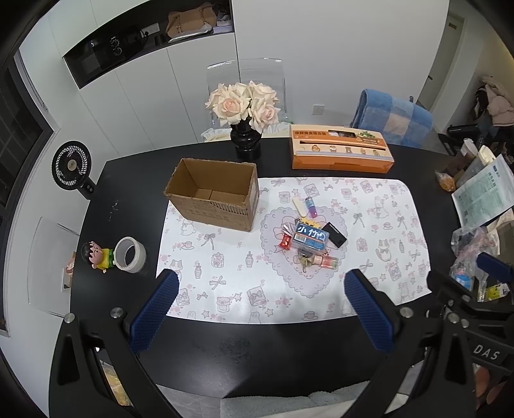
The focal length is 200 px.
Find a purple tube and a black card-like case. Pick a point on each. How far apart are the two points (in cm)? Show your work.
Purple tube: at (310, 204), depth ~ 51.3 cm
Black card-like case: at (335, 233), depth ~ 48.1 cm
Difference in the image plane ~ 9.5 cm
Depth difference = 51.3 - 48.1 = 3.2 cm
Distance = sqrt(difference in the image plane**2 + depth difference**2) = sqrt(9.5**2 + 3.2**2) = 10.0 cm
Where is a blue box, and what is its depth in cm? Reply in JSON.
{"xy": [309, 238], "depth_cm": 44.5}
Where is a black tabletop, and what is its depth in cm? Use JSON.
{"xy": [96, 199], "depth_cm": 58.4}
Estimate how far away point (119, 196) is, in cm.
58.1
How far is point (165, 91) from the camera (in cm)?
107.0
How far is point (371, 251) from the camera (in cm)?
46.3
